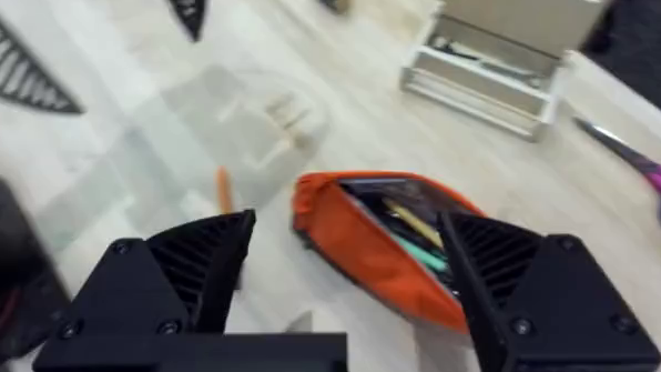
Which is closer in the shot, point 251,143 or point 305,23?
point 251,143

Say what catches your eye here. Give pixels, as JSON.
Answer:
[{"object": "green pen", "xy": [423, 258]}]

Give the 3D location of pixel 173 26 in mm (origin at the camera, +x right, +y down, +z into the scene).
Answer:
(-225, -230, 588)

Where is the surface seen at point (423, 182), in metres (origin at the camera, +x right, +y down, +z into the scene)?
(0.086, -0.003, 0.373)

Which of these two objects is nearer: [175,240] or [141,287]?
[141,287]

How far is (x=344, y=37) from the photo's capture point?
58.1 centimetres

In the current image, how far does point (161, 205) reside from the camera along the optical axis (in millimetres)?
468

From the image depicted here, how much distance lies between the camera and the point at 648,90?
66.85 inches

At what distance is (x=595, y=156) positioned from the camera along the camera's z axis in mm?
494

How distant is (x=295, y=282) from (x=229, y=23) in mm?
390

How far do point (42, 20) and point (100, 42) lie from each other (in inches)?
3.95

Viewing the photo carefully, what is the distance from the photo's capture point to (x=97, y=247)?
0.448 m

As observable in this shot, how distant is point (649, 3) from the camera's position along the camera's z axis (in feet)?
6.244

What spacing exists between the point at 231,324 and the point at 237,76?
0.319 m

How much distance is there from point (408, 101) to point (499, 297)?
1.388ft

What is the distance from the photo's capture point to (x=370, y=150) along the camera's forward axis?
49.8cm

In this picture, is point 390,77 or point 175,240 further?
point 390,77

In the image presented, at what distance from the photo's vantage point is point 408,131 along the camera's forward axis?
1.675 ft
